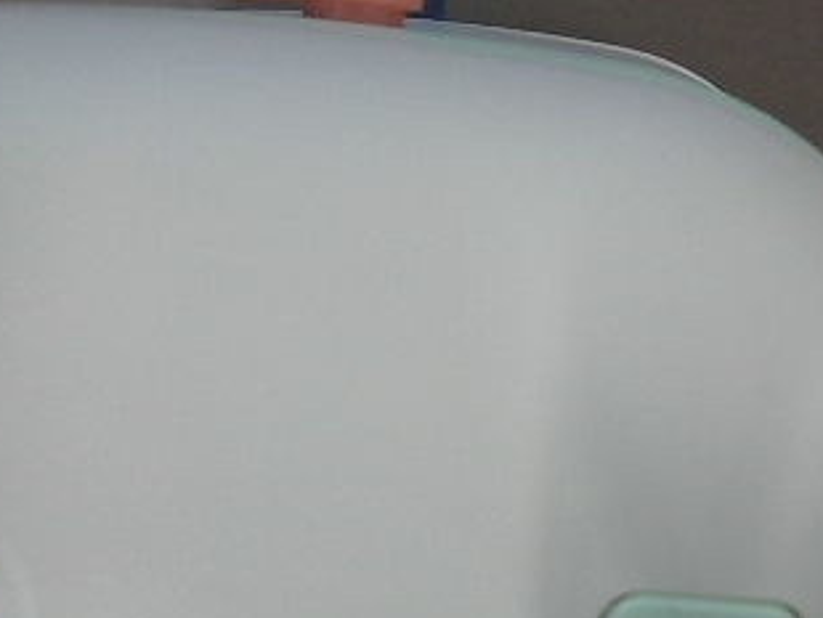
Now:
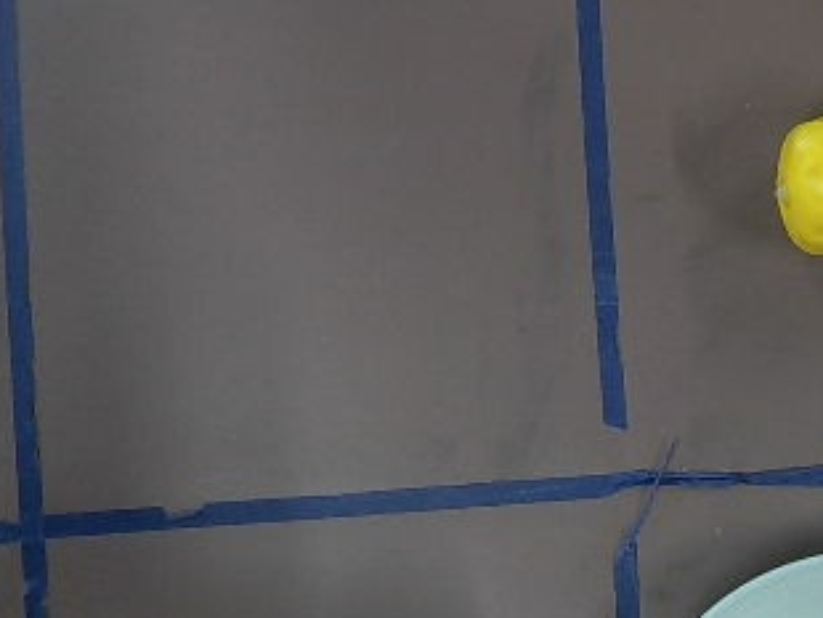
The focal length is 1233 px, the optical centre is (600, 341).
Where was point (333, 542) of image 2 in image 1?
out of view
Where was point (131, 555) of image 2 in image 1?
out of view
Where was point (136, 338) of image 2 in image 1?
out of view
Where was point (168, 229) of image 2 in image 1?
out of view
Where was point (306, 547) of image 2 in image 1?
out of view
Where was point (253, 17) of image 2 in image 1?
out of view
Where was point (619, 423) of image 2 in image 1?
out of view
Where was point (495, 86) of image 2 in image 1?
out of view
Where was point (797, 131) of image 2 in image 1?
out of view
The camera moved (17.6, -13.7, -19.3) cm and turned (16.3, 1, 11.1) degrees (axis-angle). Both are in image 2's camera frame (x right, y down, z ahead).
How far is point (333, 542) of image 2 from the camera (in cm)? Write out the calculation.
Match in image 1: out of view, so can't triangulate
Depth: about 51.7 cm
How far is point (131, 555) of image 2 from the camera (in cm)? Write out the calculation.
Match in image 1: out of view, so can't triangulate
Depth: about 51.3 cm
